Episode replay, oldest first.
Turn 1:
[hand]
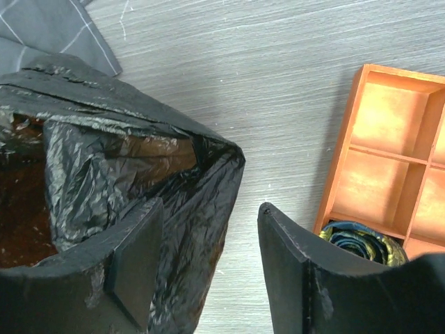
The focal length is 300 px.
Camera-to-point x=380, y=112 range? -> I'd estimate 36.8 cm.
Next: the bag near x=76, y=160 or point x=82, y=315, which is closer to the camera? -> Going with point x=82, y=315.
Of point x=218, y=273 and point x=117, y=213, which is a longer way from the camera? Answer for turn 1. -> Point x=218, y=273 sits farther back.
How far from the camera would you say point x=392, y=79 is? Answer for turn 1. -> About 33.5 cm.
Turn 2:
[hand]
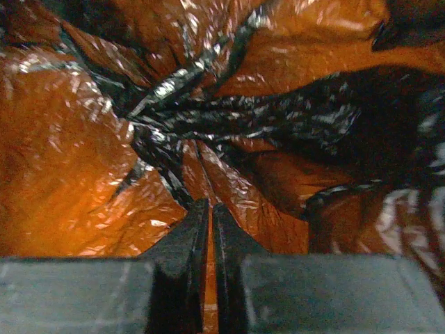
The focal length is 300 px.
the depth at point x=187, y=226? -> Point x=187, y=226 sits about 10.5 cm away.
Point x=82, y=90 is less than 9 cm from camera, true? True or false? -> False.
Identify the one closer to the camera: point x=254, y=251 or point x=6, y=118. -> Point x=254, y=251 is nearer.
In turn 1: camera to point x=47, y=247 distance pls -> Close to 34.4 cm.
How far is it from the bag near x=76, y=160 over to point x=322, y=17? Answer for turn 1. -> approx 34.6 cm
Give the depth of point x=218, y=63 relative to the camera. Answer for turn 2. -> The depth is 16.2 cm.
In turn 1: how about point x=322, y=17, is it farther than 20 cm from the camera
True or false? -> True.
